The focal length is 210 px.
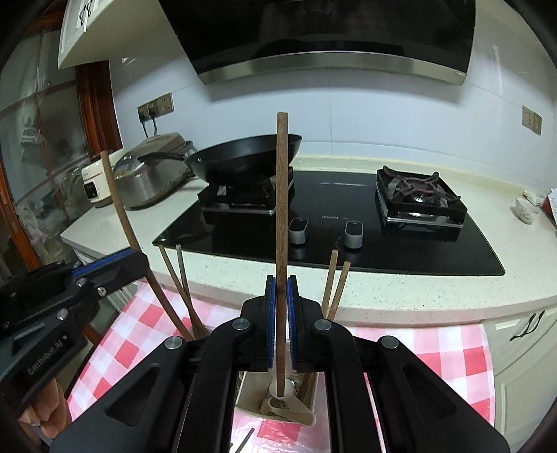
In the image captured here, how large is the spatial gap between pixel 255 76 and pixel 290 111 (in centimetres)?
19.0

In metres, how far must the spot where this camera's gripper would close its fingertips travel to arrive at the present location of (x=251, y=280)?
0.23

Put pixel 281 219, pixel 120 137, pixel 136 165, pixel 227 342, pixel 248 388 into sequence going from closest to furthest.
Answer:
pixel 227 342 → pixel 281 219 → pixel 248 388 → pixel 136 165 → pixel 120 137

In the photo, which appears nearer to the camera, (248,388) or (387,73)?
(248,388)

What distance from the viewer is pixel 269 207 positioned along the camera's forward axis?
0.50 meters

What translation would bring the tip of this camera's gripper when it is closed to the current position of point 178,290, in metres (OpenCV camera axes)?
(-0.106, 0.026, 0.071)

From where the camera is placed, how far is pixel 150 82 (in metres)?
0.71

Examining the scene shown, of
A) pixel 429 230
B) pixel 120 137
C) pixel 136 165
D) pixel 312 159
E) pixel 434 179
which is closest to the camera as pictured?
pixel 429 230

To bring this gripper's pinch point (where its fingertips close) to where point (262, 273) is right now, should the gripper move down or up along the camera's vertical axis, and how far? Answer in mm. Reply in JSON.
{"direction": "down", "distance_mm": 35}

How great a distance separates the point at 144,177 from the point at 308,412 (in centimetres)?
74.9

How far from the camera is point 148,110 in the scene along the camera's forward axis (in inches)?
31.52

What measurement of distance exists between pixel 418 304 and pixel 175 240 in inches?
19.53

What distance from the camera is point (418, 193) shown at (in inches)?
16.85

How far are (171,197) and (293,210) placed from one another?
471 mm

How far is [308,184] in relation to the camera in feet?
2.07

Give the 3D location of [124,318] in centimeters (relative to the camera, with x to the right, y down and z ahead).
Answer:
(-37.5, 21.3, 38.8)

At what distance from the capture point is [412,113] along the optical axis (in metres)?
0.56

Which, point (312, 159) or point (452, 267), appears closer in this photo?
point (452, 267)

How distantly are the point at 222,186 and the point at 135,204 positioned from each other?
14.60 inches

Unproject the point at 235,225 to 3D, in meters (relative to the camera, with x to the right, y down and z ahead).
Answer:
(-0.099, -0.010, 0.482)

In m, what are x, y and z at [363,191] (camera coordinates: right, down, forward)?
(0.234, -0.110, 0.561)

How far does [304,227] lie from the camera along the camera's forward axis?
0.38 metres

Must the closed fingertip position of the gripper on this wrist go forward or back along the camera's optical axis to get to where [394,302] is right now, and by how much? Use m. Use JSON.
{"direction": "forward", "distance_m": 0.141}

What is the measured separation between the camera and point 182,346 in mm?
64

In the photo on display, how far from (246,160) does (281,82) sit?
1.473 ft

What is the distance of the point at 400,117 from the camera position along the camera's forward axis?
0.59m

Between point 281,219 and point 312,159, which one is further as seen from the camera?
point 312,159
